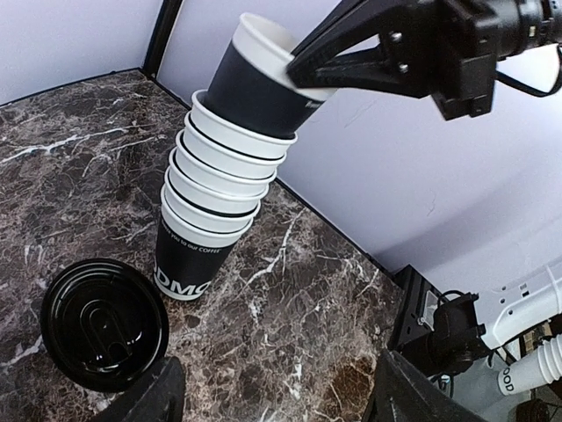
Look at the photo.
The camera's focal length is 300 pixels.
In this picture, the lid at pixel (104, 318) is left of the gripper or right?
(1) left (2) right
1
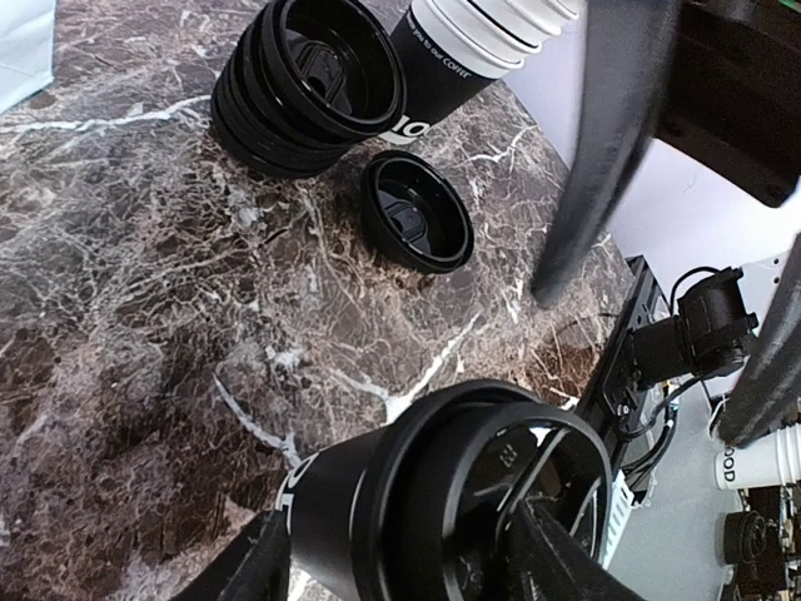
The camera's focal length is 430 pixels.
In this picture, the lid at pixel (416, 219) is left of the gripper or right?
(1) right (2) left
1
